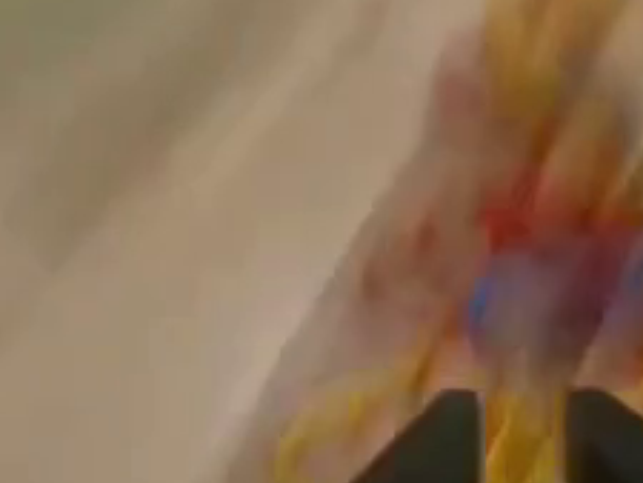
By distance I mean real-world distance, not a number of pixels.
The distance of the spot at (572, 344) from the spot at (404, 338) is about 6.3 centimetres.
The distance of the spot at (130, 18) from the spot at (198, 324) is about 10.0 centimetres.
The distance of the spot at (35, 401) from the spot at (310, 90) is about 13.1 centimetres.
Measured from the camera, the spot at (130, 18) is 30.0 centimetres away.
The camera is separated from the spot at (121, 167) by 28.1 centimetres.
